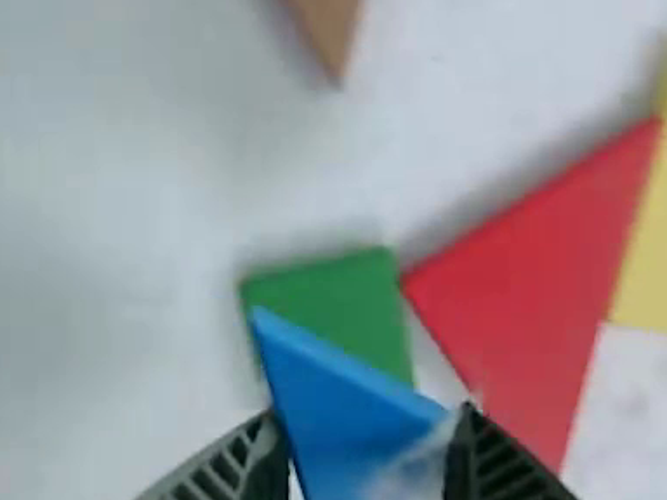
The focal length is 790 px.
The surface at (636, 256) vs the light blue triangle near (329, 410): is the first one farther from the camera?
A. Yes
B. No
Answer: A. Yes
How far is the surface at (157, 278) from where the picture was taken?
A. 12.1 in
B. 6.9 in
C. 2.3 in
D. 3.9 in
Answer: B. 6.9 in
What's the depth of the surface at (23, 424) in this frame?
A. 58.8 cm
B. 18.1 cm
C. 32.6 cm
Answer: B. 18.1 cm
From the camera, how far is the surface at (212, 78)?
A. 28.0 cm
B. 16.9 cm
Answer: B. 16.9 cm
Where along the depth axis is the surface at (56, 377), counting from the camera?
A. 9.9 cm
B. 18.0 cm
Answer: B. 18.0 cm
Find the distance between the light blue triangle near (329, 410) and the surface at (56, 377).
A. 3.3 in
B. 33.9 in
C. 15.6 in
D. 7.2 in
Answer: A. 3.3 in
